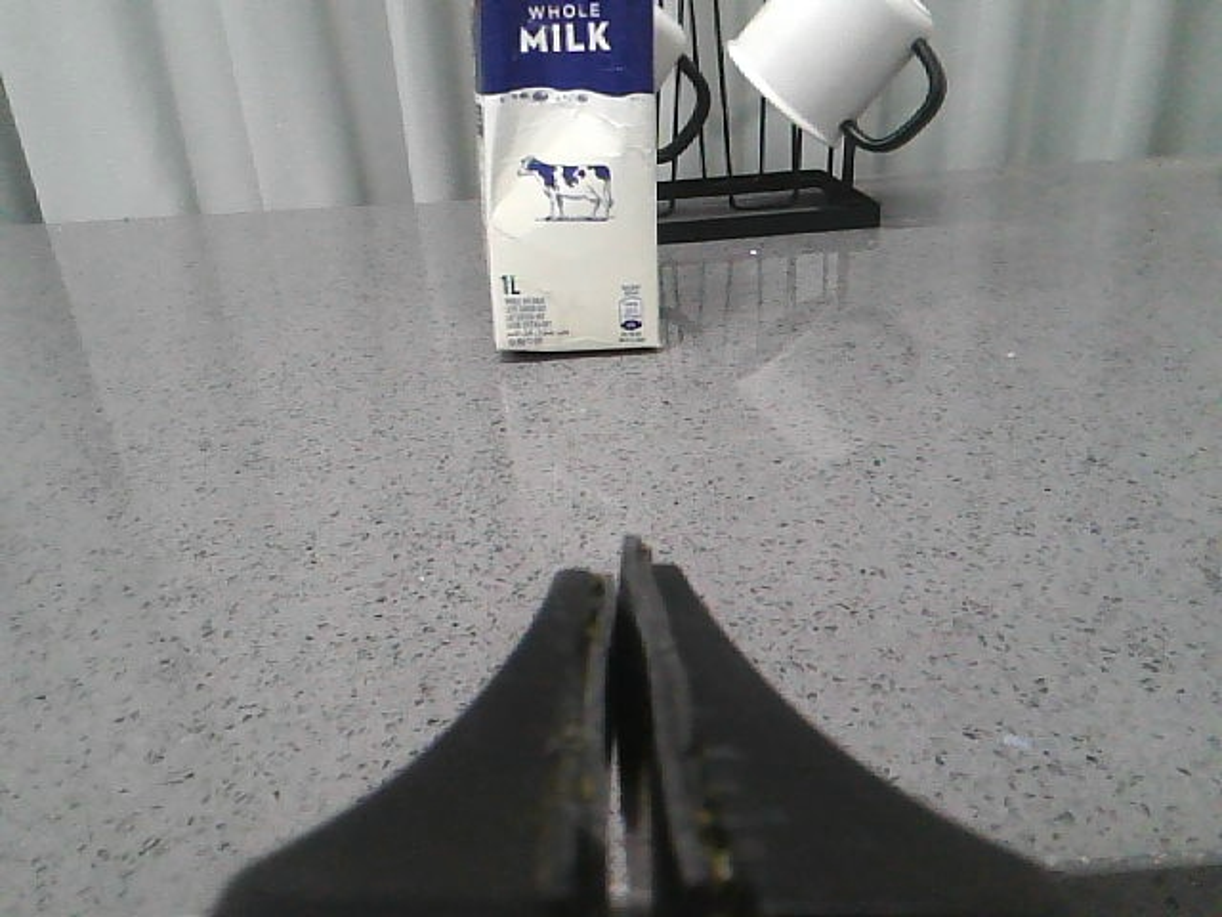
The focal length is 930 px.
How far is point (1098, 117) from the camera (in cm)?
76.8
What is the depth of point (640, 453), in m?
0.336
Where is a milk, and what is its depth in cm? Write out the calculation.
Pixel: (566, 67)
Edge pixels: (482, 177), (654, 171)
Apparent size = √((654 − 482)² + (177 − 171)²) = 172 px
Physical size ≈ 7.1 cm
Distance from the camera = focal length × physical size ÷ apparent size = 930 × 7.1 ÷ 172 = 38.4 cm
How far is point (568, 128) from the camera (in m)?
0.382
